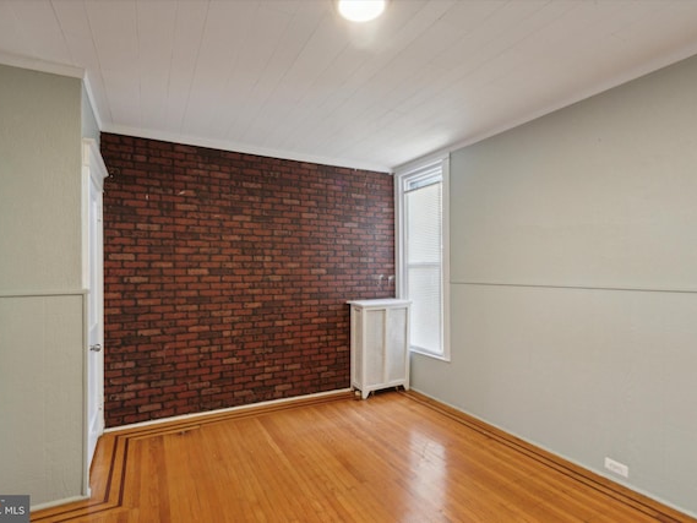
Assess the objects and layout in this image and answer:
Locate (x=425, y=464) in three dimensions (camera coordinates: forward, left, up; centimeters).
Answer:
(279, -55, -145)

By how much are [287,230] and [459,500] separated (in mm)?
2752

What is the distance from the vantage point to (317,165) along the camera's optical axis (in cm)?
422

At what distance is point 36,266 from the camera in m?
2.22

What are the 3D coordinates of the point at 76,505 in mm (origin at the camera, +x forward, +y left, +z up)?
(2244, 1603, -1435)

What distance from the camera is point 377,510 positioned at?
227 centimetres

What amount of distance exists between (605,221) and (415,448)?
213 cm

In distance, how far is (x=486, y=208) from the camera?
11.6ft

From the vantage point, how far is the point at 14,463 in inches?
84.6

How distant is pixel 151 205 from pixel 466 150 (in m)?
2.94

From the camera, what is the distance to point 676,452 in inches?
91.6

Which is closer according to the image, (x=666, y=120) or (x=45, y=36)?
(x=45, y=36)

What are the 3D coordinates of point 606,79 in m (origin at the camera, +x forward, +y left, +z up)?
(2.55, -1.65, 1.17)

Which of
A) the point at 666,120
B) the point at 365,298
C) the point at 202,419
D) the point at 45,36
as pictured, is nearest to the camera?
the point at 45,36

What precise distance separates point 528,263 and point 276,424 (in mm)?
2548

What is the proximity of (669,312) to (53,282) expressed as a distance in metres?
3.66

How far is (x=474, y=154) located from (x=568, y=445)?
8.18 ft

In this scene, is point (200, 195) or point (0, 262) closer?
point (0, 262)

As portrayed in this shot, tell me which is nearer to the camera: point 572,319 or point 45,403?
point 45,403

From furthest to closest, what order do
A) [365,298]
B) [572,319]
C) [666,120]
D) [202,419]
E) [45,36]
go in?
[365,298], [202,419], [572,319], [666,120], [45,36]

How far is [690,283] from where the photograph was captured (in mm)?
2270

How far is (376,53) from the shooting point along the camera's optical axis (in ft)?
7.20

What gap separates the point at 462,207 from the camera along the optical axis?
380cm
